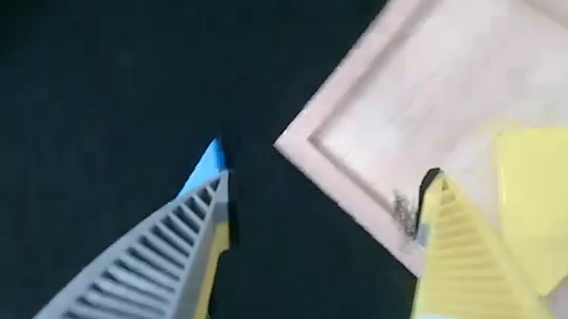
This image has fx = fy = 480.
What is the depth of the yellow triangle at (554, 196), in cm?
17.3
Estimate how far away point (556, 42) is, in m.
0.186
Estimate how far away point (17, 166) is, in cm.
26.3
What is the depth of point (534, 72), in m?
0.187
